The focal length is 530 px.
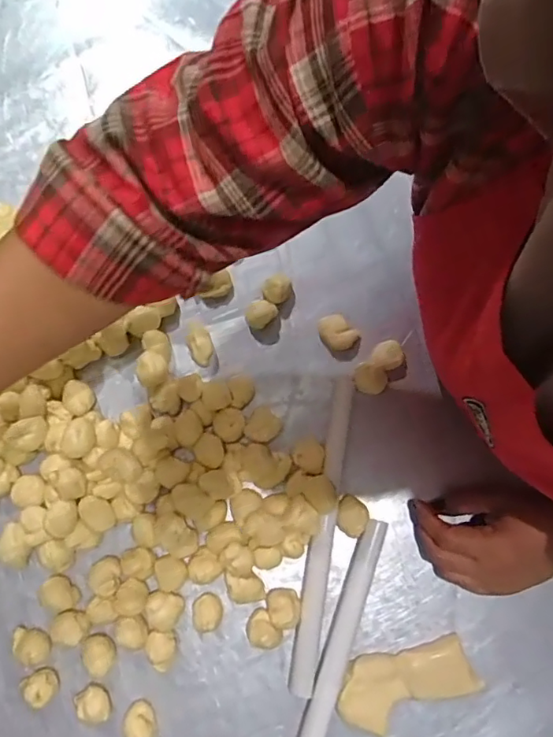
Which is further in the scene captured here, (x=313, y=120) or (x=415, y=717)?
(x=415, y=717)

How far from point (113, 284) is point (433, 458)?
13.10 inches

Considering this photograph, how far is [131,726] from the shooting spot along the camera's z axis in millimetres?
437

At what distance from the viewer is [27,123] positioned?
0.566 metres

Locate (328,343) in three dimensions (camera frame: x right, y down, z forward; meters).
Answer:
(0.050, -0.024, 0.513)

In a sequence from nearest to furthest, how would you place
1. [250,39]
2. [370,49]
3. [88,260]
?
[370,49]
[250,39]
[88,260]

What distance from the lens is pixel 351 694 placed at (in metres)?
0.444

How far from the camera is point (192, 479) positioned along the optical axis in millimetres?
468

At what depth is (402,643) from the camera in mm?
464

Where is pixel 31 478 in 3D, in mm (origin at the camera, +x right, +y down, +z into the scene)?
(-219, 98, 477)

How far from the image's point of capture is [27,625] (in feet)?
1.546

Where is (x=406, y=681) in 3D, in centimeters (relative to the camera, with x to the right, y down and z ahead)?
(10.9, 26.3, 44.8)

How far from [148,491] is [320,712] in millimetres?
231

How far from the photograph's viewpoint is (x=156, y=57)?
59.1 centimetres

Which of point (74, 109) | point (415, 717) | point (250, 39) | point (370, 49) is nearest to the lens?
point (370, 49)

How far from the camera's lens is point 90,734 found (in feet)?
1.479

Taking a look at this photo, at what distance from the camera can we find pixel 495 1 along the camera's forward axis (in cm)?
18.3

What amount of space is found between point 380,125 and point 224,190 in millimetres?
86

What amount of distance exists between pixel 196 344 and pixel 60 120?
29.8cm

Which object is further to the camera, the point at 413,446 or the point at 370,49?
the point at 413,446

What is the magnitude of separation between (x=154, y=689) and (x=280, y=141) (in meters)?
0.443

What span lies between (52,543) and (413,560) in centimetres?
31.8

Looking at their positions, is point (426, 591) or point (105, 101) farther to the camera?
point (105, 101)
